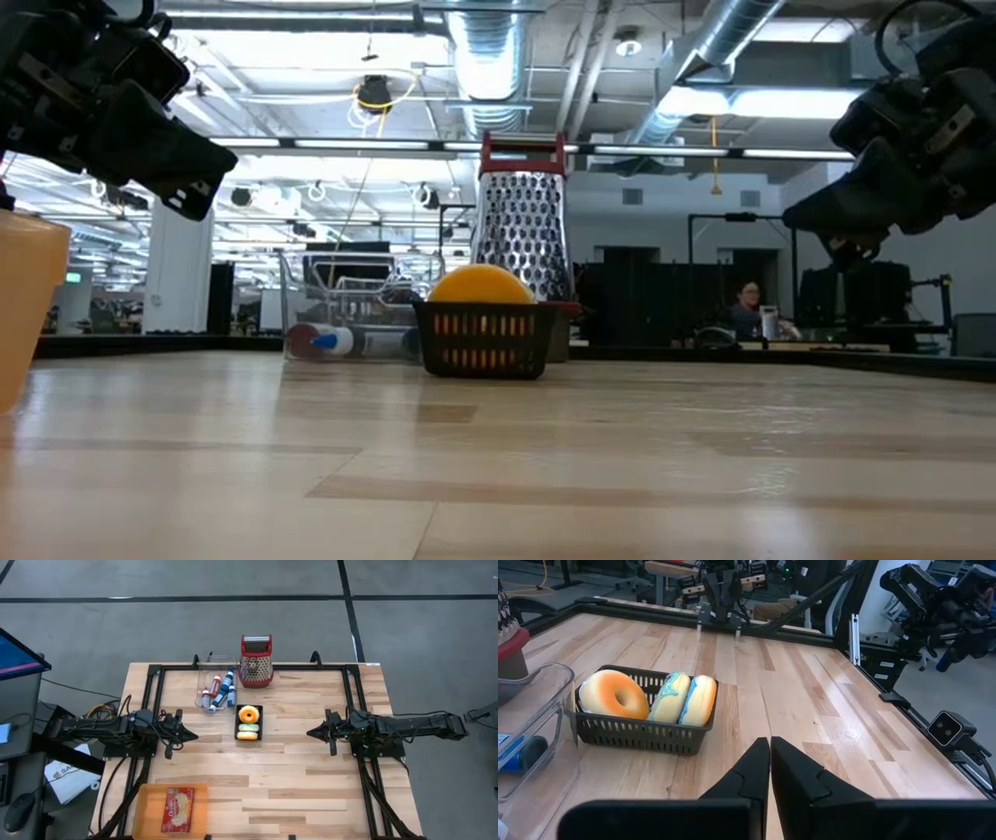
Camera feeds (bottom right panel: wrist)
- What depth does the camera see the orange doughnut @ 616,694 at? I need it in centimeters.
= 30.1
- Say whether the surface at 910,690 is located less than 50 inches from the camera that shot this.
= nope
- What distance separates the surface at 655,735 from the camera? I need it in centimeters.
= 29.0
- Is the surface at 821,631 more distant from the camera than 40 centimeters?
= yep
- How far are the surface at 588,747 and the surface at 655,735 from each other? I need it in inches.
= 3.3
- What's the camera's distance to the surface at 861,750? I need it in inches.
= 14.7
